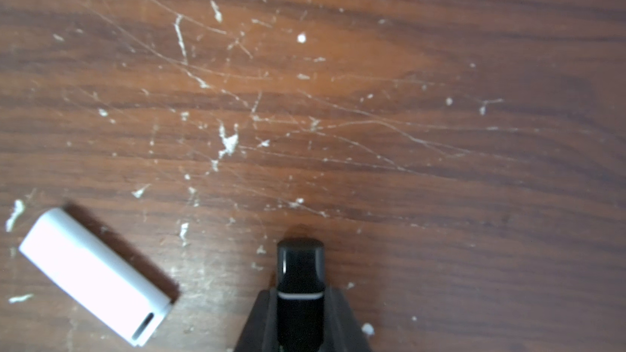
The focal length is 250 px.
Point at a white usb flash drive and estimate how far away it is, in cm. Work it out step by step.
Location: (91, 273)
Opposite edges: (33, 225), (157, 326)
Apparent span = √((157 − 33)² + (326 − 225)²) = 160 px
Physical span ≈ 6.0 cm
Distance from the camera = focal length × physical span / apparent span = 250 × 6.0 / 160 = 9.4 cm
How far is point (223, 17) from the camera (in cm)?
10.0
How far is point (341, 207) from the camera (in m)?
0.102
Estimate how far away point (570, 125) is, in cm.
9.8
